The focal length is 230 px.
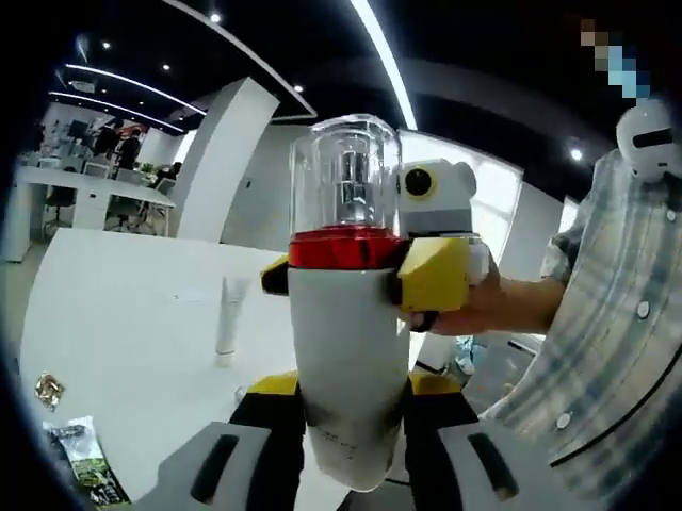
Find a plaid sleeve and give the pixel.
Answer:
[564, 251]

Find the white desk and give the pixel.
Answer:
(139,309)

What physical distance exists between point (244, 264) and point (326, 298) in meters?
1.054

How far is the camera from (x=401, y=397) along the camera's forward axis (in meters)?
0.080

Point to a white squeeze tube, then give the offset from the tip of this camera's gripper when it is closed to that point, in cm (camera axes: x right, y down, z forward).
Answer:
[227, 314], offset (-20.9, 2.6, 21.3)

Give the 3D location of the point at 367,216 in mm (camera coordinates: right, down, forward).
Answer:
(5, -16, 67)

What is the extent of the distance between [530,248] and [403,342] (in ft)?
9.621

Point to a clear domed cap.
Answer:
(317, 183)

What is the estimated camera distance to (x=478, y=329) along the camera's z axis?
0.195 metres

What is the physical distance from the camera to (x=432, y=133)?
252.6 centimetres

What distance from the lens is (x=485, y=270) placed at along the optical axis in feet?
0.346

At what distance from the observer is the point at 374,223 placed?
6.8cm

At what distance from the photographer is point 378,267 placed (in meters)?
0.069

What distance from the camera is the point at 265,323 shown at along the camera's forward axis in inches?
23.34

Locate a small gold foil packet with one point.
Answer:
(47, 390)

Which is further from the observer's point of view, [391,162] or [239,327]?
[239,327]

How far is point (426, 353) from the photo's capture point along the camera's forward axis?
237.0cm

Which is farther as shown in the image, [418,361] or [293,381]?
[418,361]

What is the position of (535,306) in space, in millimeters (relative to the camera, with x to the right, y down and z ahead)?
(199, 40, 181)

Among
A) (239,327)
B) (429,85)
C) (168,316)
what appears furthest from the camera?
(429,85)

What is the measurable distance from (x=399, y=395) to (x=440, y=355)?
2.620m

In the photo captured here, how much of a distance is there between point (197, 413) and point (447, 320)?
14.31 inches
